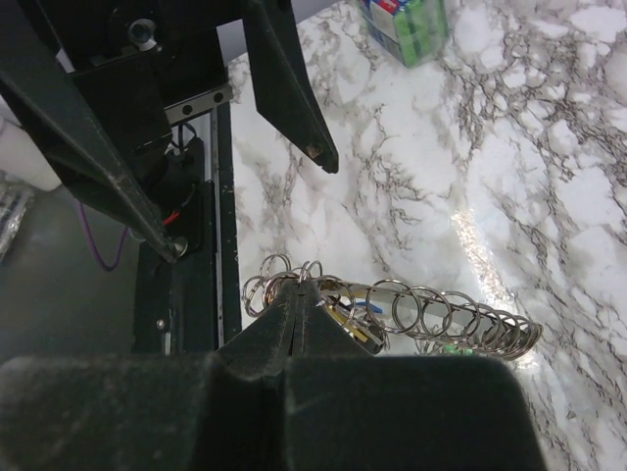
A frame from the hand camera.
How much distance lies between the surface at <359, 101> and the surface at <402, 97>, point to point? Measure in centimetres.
Around 5.7 centimetres.

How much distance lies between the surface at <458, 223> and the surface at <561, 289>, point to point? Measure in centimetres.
Around 10.4 centimetres.

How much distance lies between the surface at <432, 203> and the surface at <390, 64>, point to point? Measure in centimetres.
Around 21.8 centimetres.

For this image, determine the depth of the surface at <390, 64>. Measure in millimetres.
Around 496 millimetres.

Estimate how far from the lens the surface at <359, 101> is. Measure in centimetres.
Around 49.3 centimetres.

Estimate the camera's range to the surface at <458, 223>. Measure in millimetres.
Around 371 millimetres.

